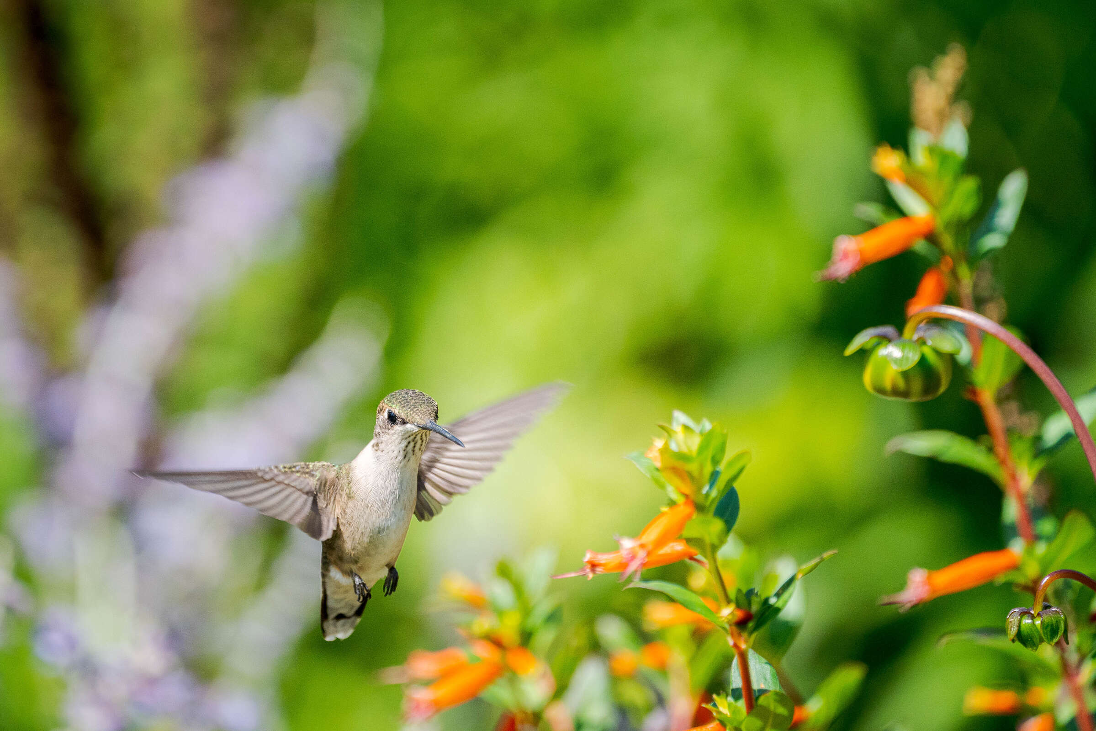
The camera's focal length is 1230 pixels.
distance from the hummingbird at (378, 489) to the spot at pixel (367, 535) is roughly 0.013 meters
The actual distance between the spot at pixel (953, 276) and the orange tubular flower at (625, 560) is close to 0.101 meters.
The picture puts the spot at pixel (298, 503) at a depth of 0.321 meters.
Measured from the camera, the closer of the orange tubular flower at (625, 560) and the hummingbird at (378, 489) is the orange tubular flower.
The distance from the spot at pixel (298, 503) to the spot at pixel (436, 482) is 0.037 meters.
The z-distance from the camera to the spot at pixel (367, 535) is 0.301 meters.
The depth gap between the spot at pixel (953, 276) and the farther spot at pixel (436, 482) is 0.053 meters.
